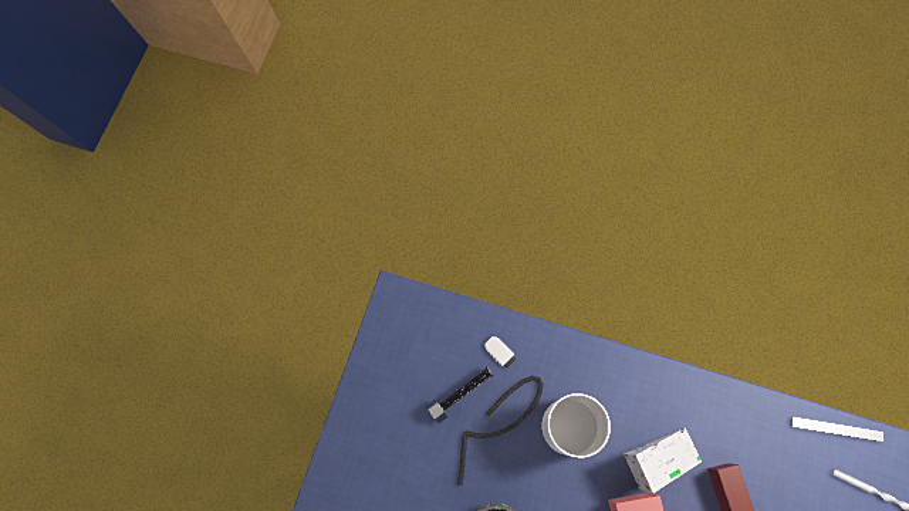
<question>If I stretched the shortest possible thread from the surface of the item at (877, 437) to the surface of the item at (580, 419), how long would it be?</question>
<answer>About 24.2 centimetres.</answer>
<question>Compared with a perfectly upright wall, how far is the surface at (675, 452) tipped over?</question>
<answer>About 50°.</answer>
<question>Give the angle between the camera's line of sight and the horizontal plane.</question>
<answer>About 73°.</answer>
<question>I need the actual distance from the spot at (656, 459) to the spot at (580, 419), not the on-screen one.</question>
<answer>About 10.4 centimetres.</answer>
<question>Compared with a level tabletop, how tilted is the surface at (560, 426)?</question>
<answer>About 0°.</answer>
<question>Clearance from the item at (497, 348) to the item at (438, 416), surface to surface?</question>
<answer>About 1.6 centimetres.</answer>
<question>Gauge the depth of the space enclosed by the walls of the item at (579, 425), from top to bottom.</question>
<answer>About 8.3 centimetres.</answer>
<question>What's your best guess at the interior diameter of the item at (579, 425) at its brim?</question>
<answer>About 6.8 centimetres.</answer>
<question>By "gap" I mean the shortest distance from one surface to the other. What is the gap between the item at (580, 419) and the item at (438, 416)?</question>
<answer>About 8.0 centimetres.</answer>
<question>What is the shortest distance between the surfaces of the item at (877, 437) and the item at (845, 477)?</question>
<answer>About 4.2 centimetres.</answer>
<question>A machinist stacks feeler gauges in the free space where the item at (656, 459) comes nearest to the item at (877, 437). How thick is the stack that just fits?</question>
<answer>About 12.2 centimetres.</answer>
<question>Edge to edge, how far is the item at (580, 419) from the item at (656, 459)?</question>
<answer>About 3.9 centimetres.</answer>
